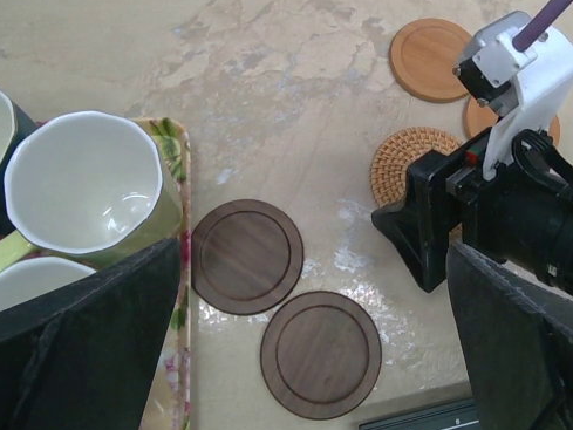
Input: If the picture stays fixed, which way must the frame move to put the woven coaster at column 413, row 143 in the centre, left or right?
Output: Right.
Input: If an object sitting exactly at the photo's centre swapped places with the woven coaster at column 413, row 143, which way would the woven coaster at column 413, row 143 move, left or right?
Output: Left.
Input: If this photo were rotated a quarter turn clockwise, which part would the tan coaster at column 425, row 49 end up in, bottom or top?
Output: Bottom.
